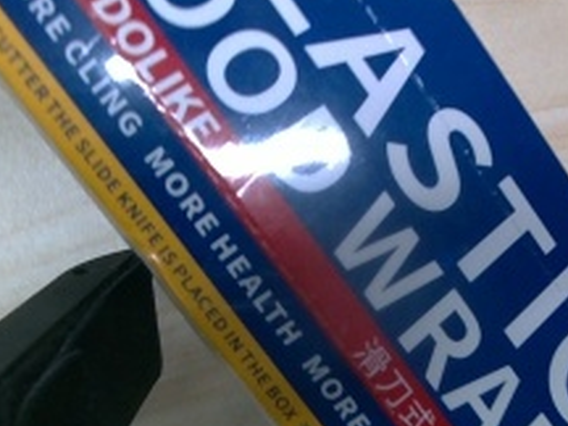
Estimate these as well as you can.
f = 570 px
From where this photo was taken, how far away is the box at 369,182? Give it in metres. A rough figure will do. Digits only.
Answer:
0.07
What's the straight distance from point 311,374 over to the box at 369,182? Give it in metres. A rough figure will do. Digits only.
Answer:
0.02
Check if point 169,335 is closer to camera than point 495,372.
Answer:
no
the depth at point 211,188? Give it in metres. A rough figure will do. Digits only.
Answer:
0.06
